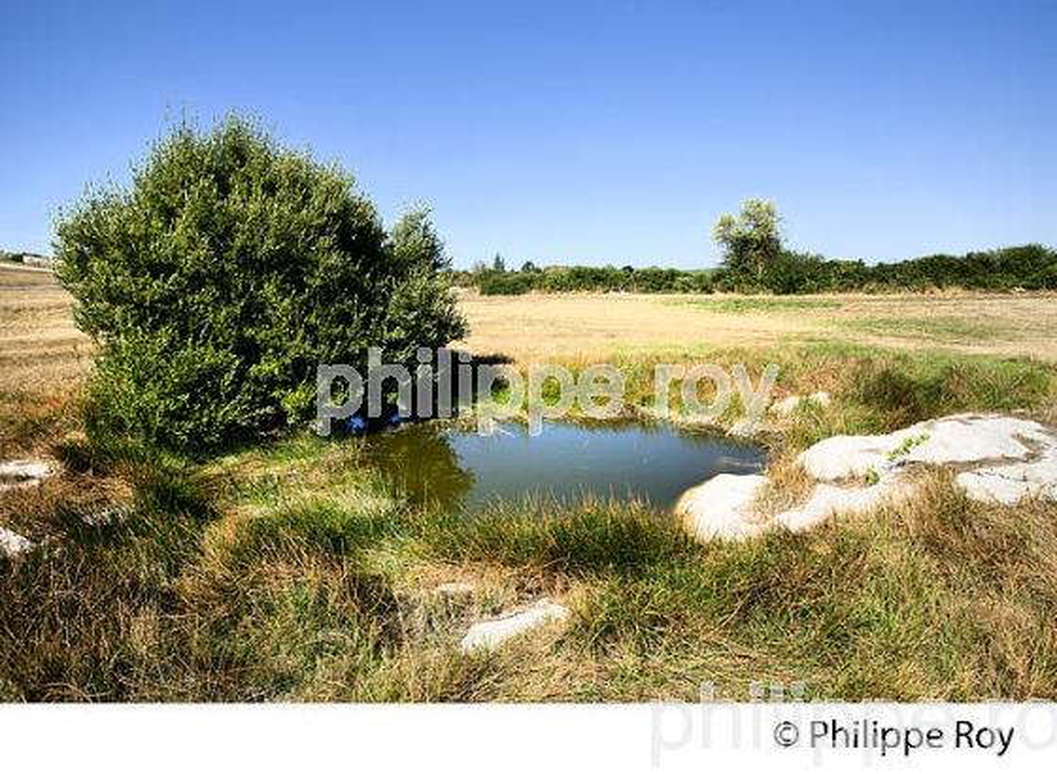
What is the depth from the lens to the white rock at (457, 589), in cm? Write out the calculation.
Edges: (435, 589), (475, 589)
Actual size across the view ≈ 33.9 cm
Size in pixels = 475 − 435 = 40 px
Focal length ≈ 690 px
Distance = focal length × actual size / size in pixels = 690 × 33.9 / 40 = 584.8 cm
